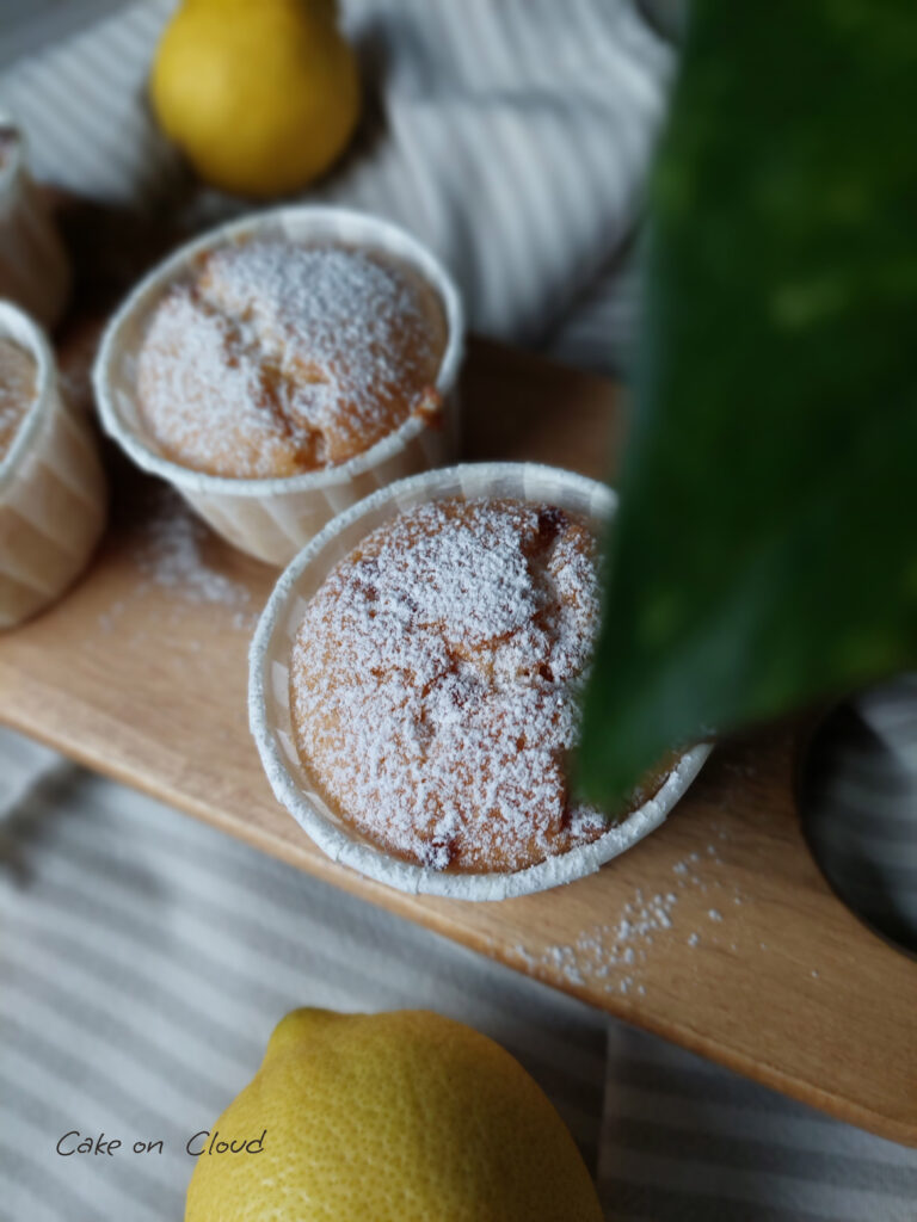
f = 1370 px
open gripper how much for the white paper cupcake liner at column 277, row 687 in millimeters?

69 mm.

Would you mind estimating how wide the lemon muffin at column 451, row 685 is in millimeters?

55 mm.

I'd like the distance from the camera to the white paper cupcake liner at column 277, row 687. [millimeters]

211 mm.

